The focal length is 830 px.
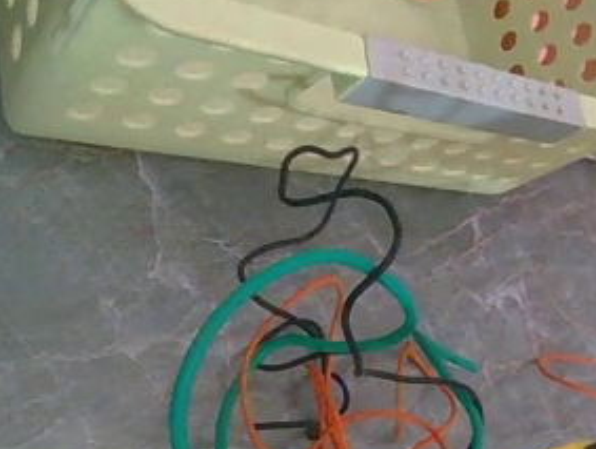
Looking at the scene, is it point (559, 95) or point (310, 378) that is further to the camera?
point (310, 378)

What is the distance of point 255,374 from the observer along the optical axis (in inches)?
9.59

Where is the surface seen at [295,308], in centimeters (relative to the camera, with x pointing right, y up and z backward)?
(0.0, -2.7, -26.0)

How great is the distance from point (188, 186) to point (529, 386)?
151 millimetres

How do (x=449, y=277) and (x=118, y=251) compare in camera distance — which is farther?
(x=449, y=277)

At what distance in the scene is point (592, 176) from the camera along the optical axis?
379 mm

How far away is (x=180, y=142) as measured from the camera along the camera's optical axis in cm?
23.9

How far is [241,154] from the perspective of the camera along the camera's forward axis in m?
0.254

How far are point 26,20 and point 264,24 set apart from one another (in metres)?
0.059

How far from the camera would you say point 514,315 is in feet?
1.038

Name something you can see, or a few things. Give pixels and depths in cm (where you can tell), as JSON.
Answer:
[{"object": "green cable", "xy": [182, 414]}, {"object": "yellow-green basket", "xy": [217, 79], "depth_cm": 20.2}, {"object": "cables", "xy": [331, 391]}]

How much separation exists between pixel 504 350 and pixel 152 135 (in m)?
0.156

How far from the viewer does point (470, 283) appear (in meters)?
0.309

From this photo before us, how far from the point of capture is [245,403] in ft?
0.777

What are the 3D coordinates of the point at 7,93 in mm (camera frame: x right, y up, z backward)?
(-72, 32, -215)

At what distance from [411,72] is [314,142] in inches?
2.34

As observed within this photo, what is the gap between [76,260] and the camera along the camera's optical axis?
0.226m

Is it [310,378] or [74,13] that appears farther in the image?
[310,378]
